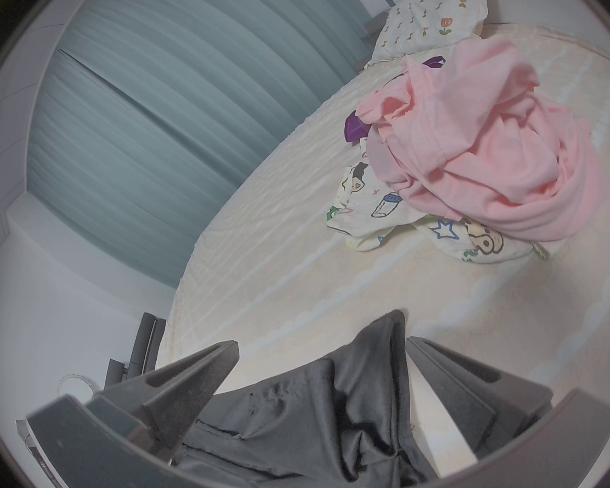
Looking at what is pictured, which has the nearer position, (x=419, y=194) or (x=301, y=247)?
(x=419, y=194)

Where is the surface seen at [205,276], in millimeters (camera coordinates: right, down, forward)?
(-374, 117, 642)

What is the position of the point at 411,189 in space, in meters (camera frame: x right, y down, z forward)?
(0.088, -0.046, 0.137)

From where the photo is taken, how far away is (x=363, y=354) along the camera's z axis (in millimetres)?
128

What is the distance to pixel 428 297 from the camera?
12.6 centimetres

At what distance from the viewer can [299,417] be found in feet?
0.430

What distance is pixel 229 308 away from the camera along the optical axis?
14.24 inches

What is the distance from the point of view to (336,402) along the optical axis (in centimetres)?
12.1

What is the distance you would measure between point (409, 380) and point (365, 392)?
34 millimetres

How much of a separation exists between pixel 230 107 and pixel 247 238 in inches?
44.94

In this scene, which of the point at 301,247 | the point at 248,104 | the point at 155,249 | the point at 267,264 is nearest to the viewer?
the point at 301,247

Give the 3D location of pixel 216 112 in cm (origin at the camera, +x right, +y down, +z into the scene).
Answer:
(-62.6, -91.5, 106.6)

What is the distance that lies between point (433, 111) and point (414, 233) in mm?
111

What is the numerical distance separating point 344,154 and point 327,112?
0.501m

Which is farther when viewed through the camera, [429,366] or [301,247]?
[301,247]

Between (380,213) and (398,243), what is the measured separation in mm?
37

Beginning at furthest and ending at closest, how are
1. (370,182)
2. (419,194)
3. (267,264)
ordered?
(267,264), (370,182), (419,194)

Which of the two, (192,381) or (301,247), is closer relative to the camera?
(192,381)

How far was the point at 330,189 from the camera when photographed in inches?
12.46

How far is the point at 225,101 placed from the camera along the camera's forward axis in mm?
1030

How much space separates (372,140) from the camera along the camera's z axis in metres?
0.234

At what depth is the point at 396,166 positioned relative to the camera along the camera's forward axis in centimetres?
14.3

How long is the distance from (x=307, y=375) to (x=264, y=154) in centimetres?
144.4
